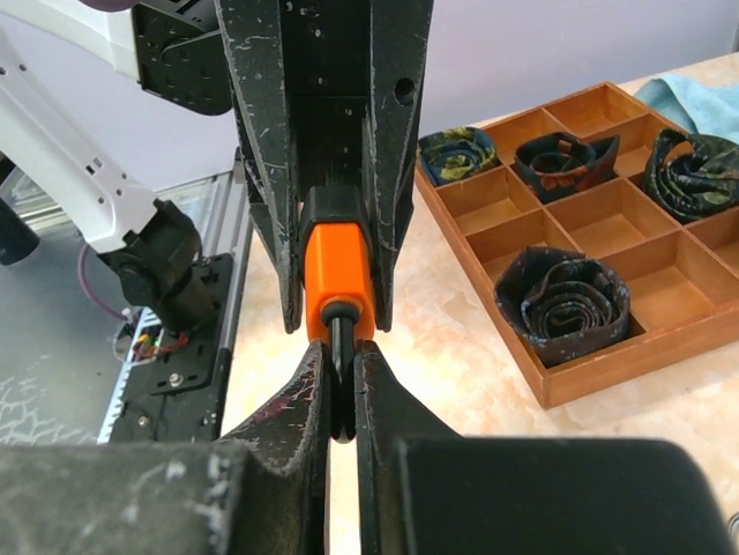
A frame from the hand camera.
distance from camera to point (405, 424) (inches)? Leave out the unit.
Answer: 3.3
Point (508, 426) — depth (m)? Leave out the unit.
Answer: 0.401
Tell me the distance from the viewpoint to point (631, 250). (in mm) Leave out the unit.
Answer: 430
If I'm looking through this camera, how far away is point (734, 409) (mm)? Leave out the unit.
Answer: 363
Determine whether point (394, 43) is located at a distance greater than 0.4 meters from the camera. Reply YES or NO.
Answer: NO
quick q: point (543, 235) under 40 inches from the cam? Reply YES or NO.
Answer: YES
